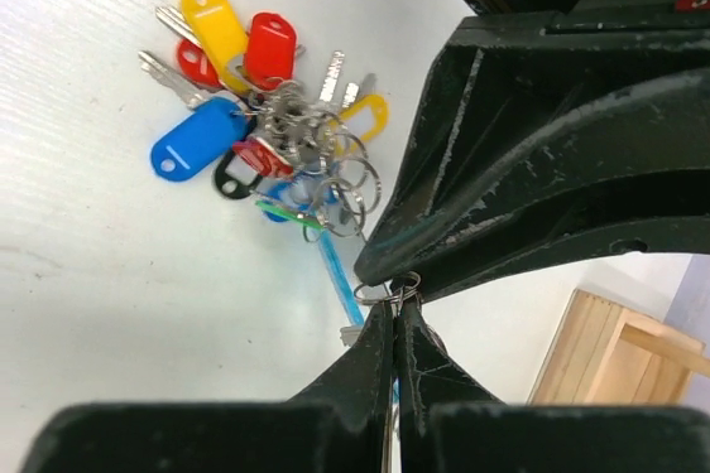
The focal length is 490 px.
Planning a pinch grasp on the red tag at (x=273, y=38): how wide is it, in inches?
The red tag at (x=273, y=38) is approximately 0.9 in in width.
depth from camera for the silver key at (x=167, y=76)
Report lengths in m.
The z-distance from the camera to the silver key at (x=167, y=76) is 0.220 m.
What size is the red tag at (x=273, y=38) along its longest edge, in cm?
From one end to the other, the red tag at (x=273, y=38) is roughly 3.5 cm.
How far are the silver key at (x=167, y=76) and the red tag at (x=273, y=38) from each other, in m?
Taking depth into account, the silver key at (x=167, y=76) and the red tag at (x=273, y=38) are 0.051 m apart.
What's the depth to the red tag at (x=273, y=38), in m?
Looking through the camera, the red tag at (x=273, y=38) is about 0.229 m away.
